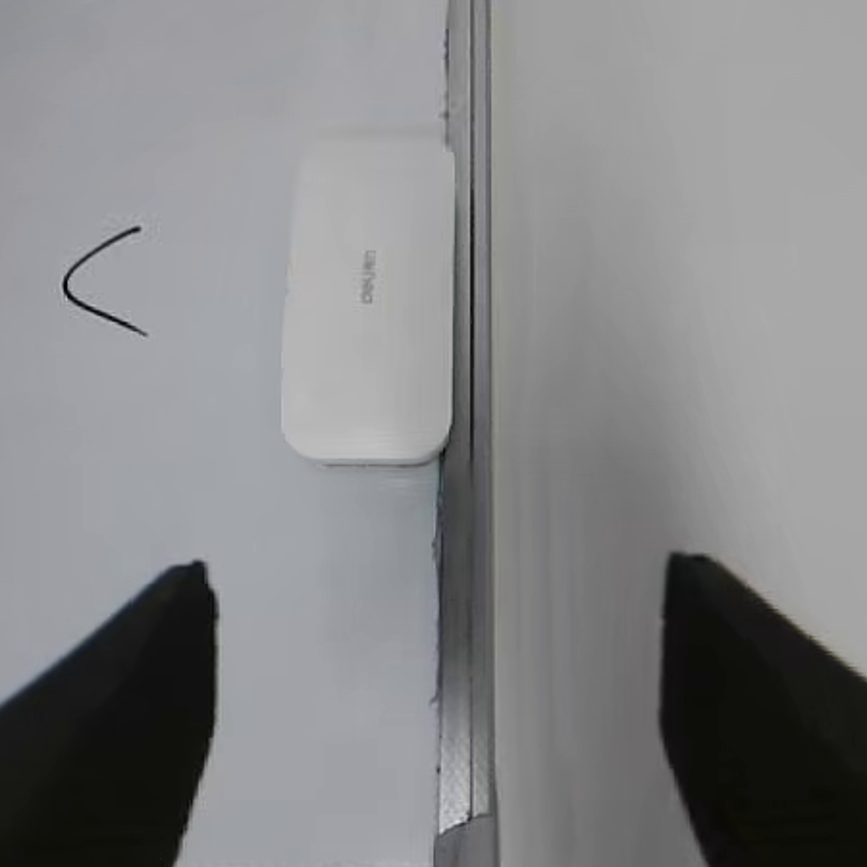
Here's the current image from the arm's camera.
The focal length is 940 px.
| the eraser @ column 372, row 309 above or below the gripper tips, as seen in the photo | above |
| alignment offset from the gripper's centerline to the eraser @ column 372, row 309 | 2 cm to the left and 3 cm down |
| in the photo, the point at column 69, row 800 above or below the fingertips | below |
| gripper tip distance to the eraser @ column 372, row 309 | 24 cm |
